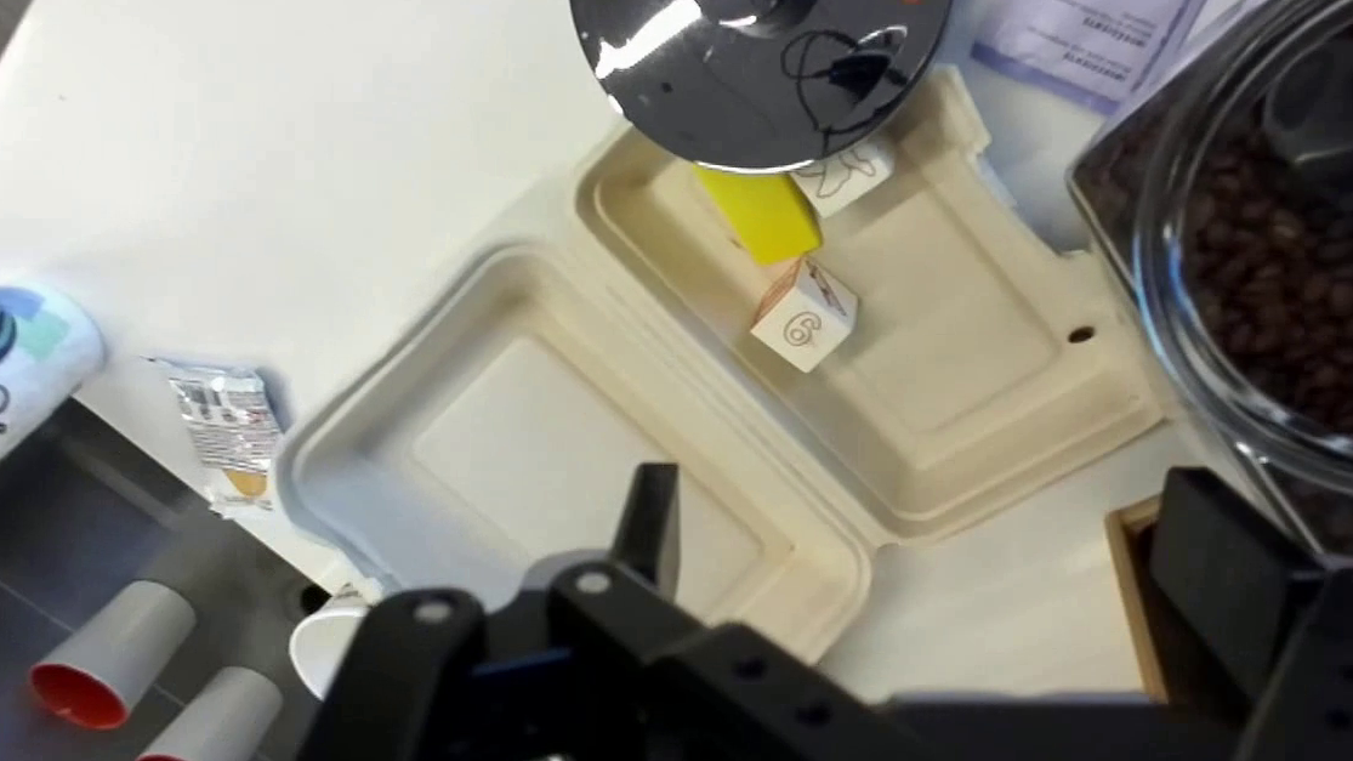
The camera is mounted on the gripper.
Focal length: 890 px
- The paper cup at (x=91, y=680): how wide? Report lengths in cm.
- 8.2 cm
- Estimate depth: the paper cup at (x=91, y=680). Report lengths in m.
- 0.829 m
